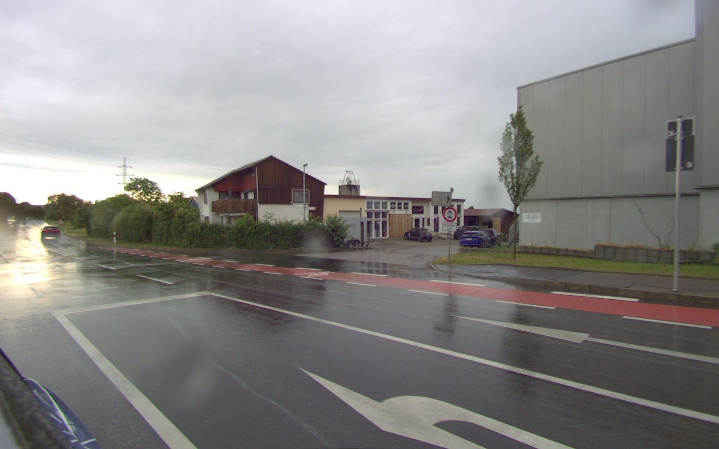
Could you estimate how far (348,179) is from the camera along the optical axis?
239 ft

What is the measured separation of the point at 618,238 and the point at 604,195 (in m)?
2.42

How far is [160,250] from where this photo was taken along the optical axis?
2786cm

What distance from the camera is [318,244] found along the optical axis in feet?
90.5

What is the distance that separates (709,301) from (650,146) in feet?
55.6

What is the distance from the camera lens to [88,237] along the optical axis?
154ft

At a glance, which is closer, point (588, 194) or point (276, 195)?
point (588, 194)

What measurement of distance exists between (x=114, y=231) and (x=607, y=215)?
43736 millimetres

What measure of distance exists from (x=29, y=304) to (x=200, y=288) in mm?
20170

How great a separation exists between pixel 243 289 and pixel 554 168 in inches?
864

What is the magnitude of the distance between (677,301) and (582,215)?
17.5 m

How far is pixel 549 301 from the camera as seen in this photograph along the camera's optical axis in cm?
2350

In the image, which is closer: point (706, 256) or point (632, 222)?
point (706, 256)

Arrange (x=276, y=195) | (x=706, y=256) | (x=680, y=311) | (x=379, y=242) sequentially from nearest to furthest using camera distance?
1. (x=680, y=311)
2. (x=706, y=256)
3. (x=276, y=195)
4. (x=379, y=242)

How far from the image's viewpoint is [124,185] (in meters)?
79.3

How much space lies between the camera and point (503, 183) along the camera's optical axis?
17.2m

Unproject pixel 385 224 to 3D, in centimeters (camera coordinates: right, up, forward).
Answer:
(385, -14, 4517)

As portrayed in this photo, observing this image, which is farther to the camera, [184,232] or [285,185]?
[285,185]

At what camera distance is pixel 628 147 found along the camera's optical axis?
20.2 m

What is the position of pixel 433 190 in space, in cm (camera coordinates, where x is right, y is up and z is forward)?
(307, 124, 1451)

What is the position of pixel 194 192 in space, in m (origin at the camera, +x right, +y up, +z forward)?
(-19.45, 3.67, 45.63)

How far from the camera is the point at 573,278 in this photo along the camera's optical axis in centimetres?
894

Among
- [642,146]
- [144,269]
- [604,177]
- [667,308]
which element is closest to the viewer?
[667,308]
